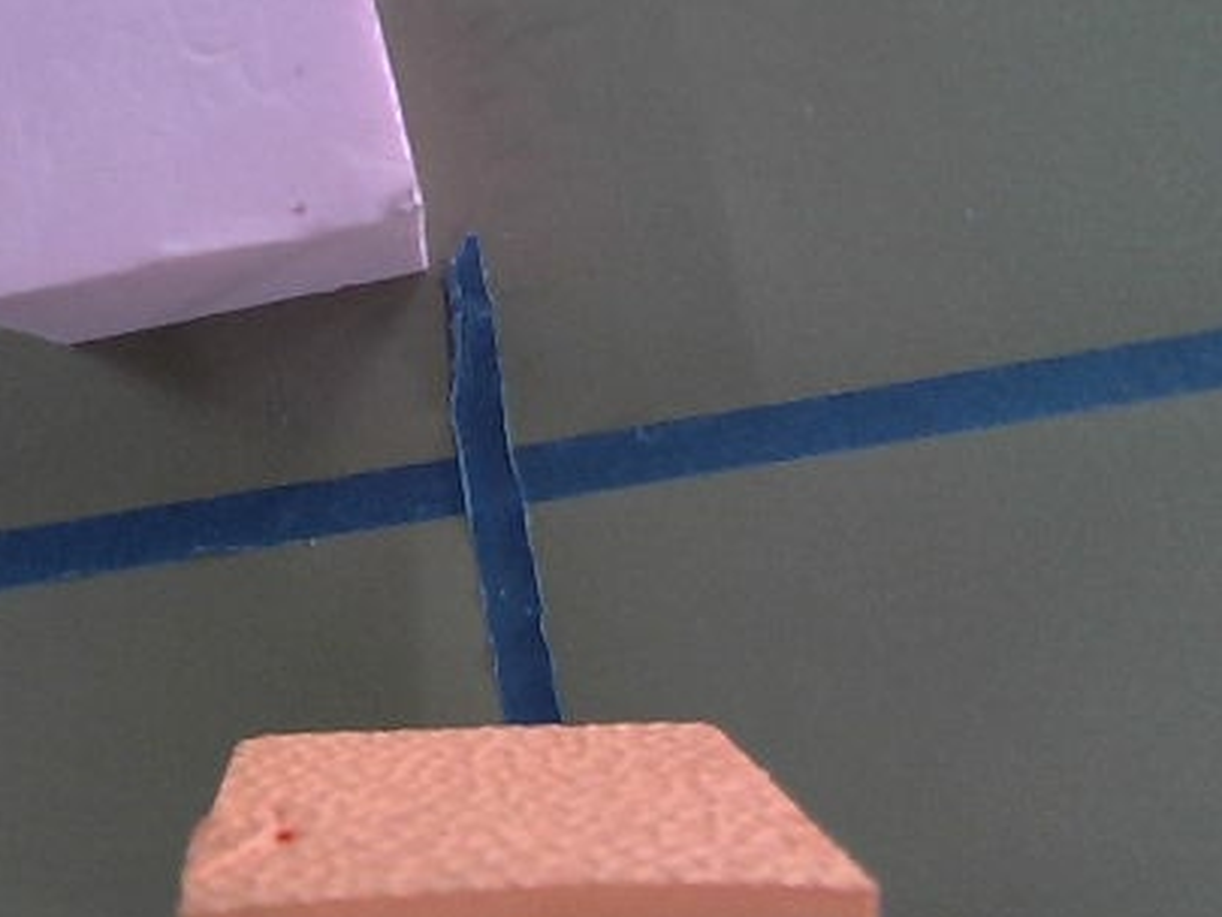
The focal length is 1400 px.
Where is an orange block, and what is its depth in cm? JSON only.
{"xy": [511, 897], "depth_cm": 10.6}
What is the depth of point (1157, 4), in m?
0.23
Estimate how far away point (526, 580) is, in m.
0.23
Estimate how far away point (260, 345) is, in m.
0.23
